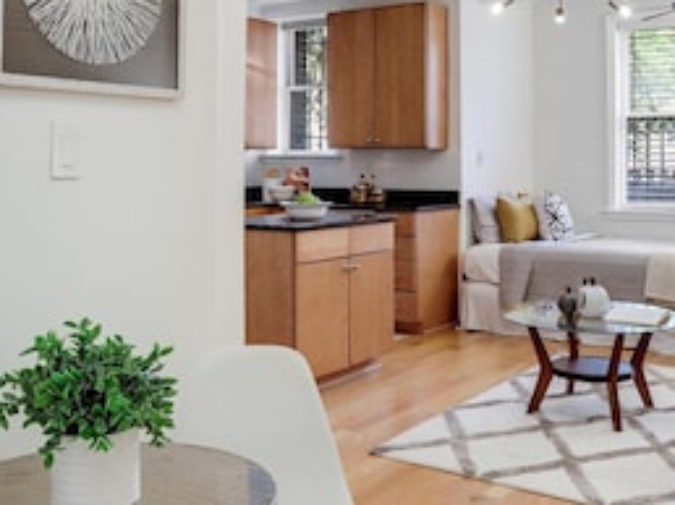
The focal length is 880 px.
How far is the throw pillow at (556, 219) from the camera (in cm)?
668.8
